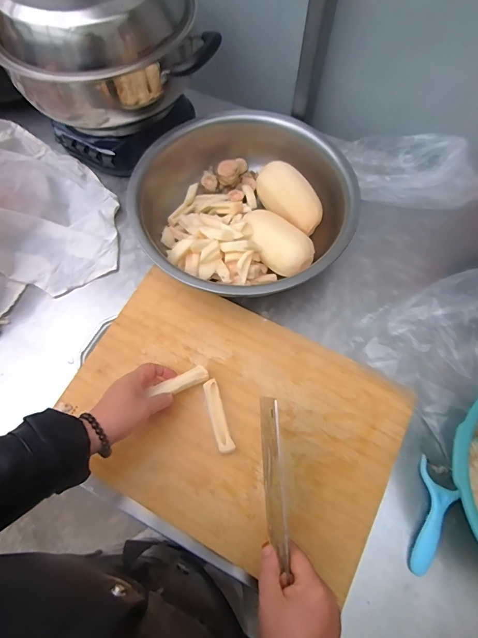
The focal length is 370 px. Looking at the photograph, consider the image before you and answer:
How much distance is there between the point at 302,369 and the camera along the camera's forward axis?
56.7 centimetres

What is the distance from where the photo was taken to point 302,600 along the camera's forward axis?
34.5 cm

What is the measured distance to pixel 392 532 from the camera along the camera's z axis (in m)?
0.511

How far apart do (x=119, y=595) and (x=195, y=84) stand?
921 millimetres

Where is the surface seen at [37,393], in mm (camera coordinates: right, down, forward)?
(-333, 123, 610)

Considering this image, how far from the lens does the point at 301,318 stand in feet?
2.071

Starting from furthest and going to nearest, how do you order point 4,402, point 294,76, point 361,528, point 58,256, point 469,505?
point 294,76, point 58,256, point 4,402, point 361,528, point 469,505

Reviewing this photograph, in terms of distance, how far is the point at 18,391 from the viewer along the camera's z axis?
0.603m

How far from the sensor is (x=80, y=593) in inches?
9.18

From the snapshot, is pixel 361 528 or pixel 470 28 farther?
pixel 470 28

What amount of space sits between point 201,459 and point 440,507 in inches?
12.87

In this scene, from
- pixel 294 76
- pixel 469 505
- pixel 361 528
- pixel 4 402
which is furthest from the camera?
pixel 294 76

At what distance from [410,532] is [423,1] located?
83.9 centimetres

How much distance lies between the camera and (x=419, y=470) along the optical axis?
52.4 cm

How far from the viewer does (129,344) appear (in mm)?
593

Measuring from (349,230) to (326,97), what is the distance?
0.408m

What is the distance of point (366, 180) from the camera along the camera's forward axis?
708mm

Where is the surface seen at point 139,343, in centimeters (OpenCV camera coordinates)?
(-16.0, 3.9, 59.2)

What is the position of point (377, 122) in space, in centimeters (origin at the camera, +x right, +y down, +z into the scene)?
(29.6, -41.7, 78.8)

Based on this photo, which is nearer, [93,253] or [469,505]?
[469,505]

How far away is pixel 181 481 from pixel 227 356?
19.2 centimetres

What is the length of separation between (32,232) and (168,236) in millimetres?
250
